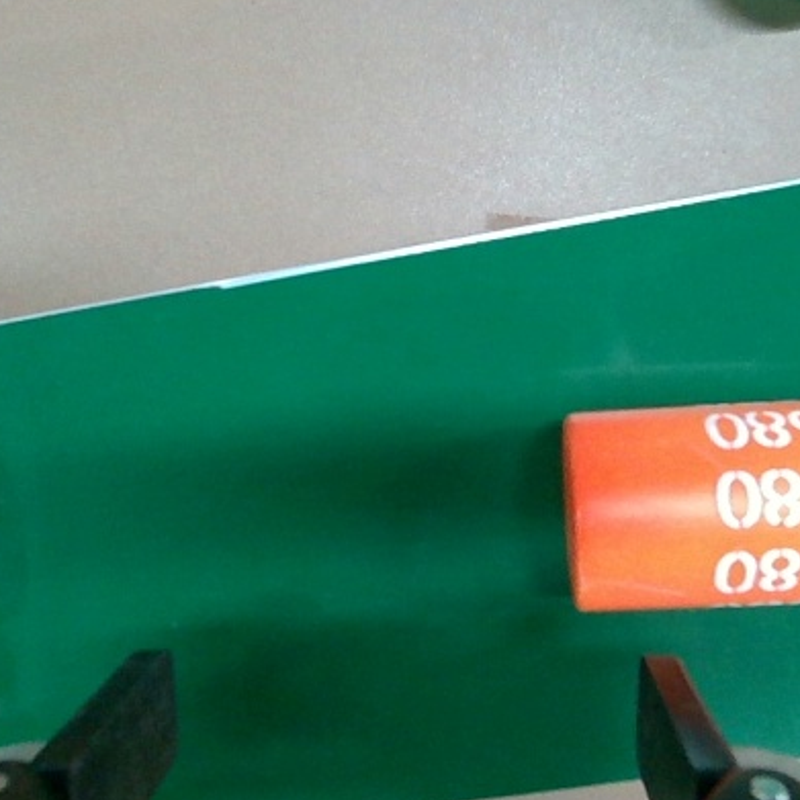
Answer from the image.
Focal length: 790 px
the orange cylinder at (766, 504) sideways correction: 0.074 metres to the right
jaw tips to the orange cylinder at (766, 504) forward along the gripper's pointing direction: 0.005 metres
